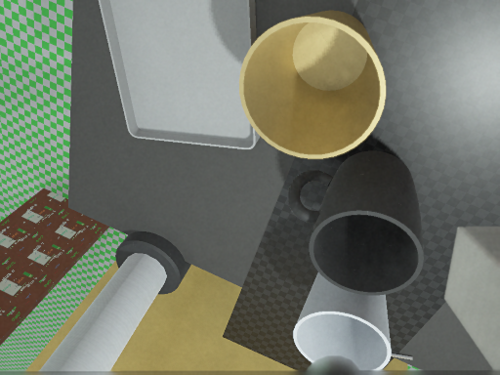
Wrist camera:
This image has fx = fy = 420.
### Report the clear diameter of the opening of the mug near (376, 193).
2.9 in

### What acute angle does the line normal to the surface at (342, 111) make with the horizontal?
9°

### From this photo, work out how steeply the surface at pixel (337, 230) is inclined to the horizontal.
86°

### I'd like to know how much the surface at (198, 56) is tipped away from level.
0°

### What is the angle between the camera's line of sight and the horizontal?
52°

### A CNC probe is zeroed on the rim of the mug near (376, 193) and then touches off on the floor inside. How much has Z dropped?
3.8 in

